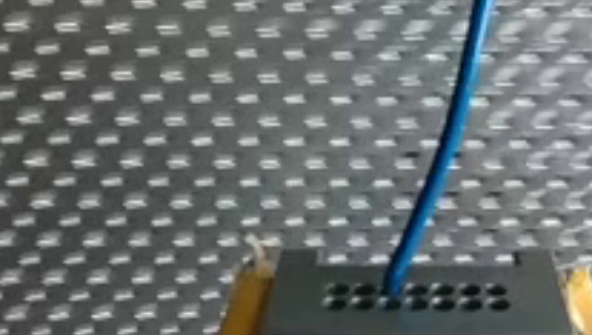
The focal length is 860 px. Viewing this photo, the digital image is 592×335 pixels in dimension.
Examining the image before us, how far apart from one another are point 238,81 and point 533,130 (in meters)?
0.130

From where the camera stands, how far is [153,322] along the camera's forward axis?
42.7 cm

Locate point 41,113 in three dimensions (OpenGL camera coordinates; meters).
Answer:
(-0.106, 0.023, -0.381)

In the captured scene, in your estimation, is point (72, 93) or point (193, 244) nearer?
point (72, 93)

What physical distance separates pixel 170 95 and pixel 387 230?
0.376 feet

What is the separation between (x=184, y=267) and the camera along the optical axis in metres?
0.413

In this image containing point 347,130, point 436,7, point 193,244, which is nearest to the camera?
point 436,7

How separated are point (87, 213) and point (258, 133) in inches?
3.41

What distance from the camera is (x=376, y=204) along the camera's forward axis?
1.289 ft

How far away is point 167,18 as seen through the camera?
0.363 m

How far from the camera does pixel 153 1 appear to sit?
36.0 cm

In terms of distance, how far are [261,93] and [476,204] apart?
0.361ft

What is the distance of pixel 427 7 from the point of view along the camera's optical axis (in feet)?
1.152

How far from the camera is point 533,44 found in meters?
0.355

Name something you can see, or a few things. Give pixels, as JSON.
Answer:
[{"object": "blue cable", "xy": [467, 67]}, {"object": "grey connector", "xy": [418, 310]}]

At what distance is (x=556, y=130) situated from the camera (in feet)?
1.218

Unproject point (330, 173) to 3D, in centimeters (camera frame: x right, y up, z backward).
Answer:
(1.5, -0.3, -38.7)

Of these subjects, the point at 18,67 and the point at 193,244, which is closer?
the point at 18,67
